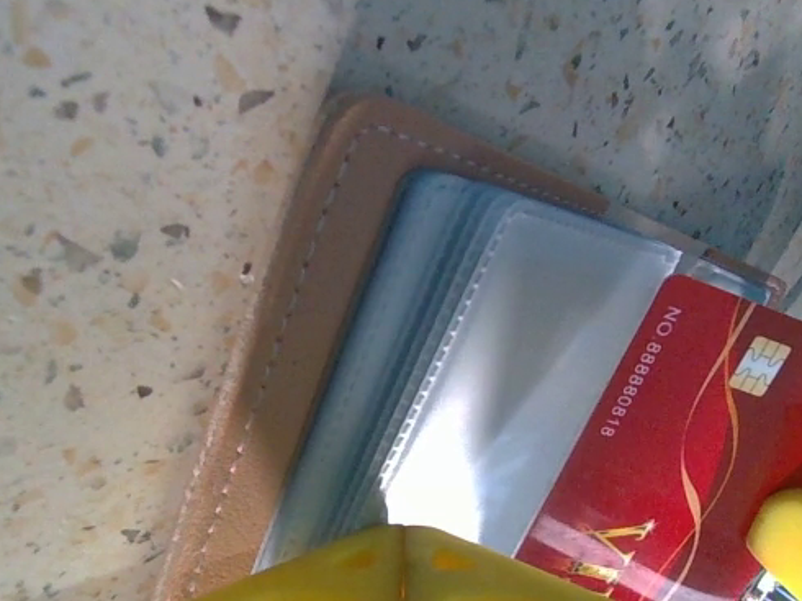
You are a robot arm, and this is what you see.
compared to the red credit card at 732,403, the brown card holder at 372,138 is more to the left in this shot.
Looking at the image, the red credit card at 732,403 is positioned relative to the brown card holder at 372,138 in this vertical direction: down.
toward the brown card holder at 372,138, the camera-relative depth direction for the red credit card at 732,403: closer
